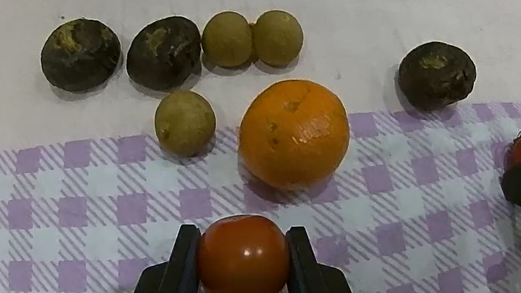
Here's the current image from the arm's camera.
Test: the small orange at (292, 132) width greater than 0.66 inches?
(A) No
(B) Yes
B
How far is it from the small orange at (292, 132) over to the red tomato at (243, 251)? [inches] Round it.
2 inches.
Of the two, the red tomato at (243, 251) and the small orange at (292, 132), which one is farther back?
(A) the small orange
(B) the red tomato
A
